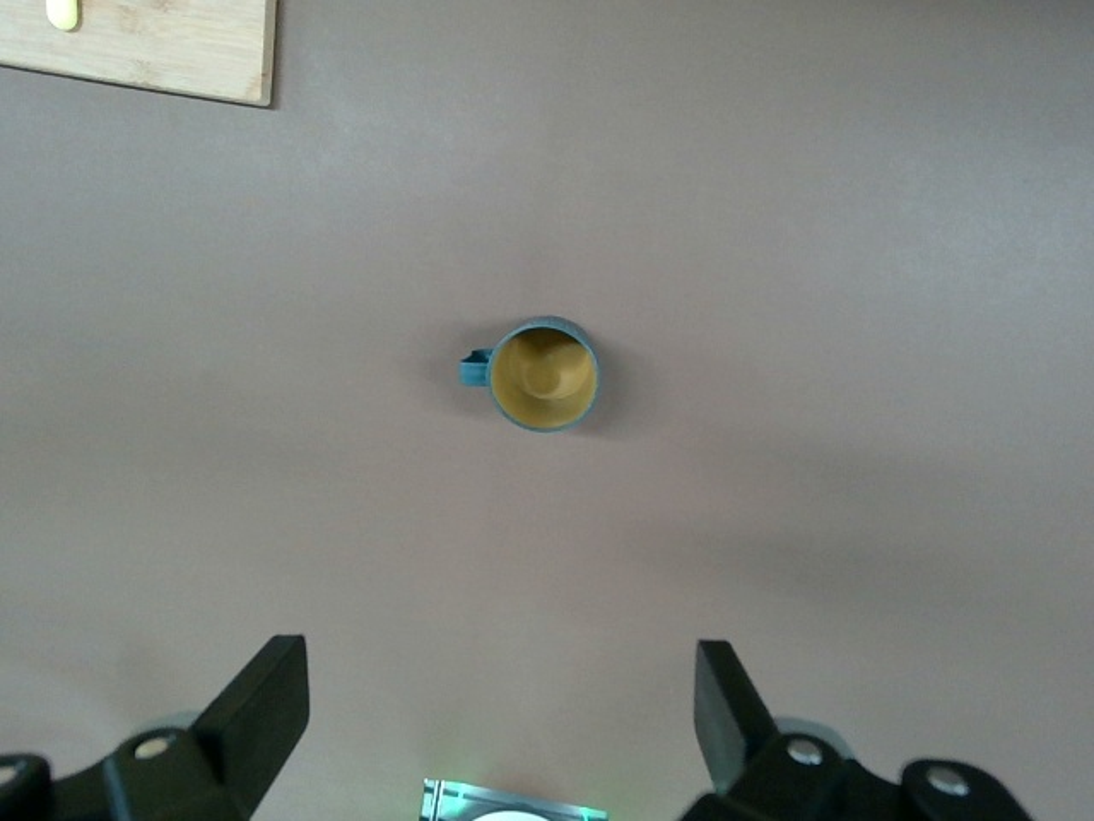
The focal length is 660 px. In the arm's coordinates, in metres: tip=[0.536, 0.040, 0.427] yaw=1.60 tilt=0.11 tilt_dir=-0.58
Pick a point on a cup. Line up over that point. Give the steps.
Cup: at (541, 375)
Spot straight below the gripper: (565, 380)
Error right in the image ≈ -0.021 m
Error up in the image ≈ 0.005 m
Image right, in the arm's axes = (cos(yaw), sin(yaw)) = (cos(1.60), sin(1.60)) = (-0.029, 1.000)
Image up, in the arm's axes = (-sin(yaw), cos(yaw)) = (-1.000, -0.029)
Move = error right × image right + error up × image up = -0.021 × (-0.029, 1.000) + 0.005 × (-1.000, -0.029) = (-0.004, -0.021) m
New position = tip + move = (0.536, 0.040) + (-0.004, -0.021) = (0.532, 0.019) m
Distance to move = √((-0.004)² + (-0.021)²) = 0.021 m
Lined up before the move (within 0.02 m)? 0.021 ≥ 0.02, so no
